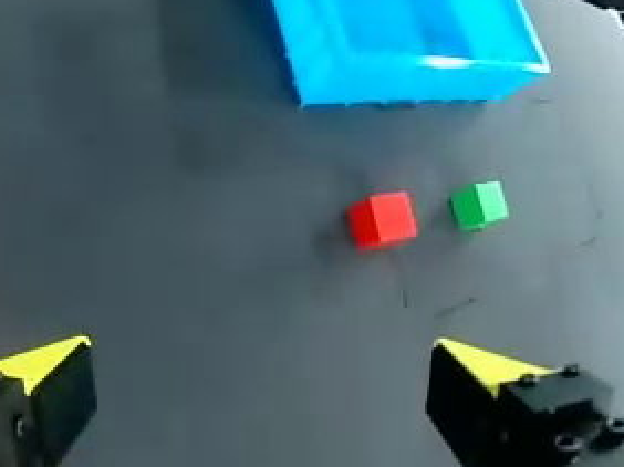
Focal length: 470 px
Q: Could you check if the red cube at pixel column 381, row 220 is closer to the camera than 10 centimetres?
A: no
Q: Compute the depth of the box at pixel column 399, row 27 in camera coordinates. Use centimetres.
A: 37.8
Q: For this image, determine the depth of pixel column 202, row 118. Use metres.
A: 0.287
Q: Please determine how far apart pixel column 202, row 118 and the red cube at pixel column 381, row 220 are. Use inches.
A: 5.2
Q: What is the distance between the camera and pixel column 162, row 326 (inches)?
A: 9.7
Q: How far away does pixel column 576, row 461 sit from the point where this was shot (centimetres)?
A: 5.5
